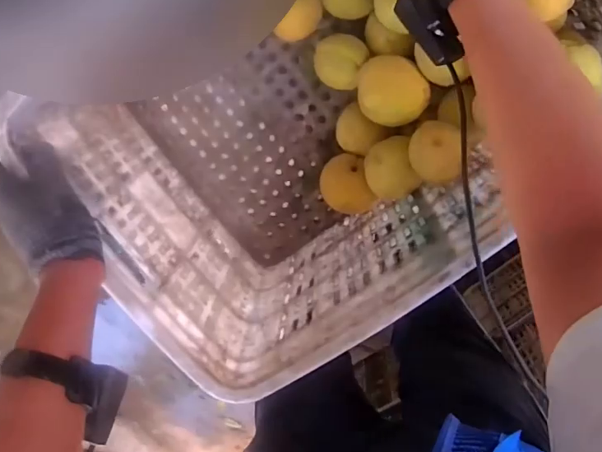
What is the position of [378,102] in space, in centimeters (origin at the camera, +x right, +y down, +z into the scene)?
(8.9, -13.7, 55.6)

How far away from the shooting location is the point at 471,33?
35.6cm

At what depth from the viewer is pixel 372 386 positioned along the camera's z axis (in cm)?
135.0

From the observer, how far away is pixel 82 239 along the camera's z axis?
1.258ft

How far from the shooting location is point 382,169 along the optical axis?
556 millimetres

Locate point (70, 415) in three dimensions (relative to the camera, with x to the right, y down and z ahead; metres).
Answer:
(-0.162, 0.140, 0.320)

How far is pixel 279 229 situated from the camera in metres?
0.702

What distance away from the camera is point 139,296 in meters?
0.445

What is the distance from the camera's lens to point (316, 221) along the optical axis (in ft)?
2.267

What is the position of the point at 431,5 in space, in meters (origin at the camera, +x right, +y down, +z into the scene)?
(0.112, -0.179, 0.381)

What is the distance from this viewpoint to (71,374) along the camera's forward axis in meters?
0.330

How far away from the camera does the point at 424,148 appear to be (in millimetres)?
503
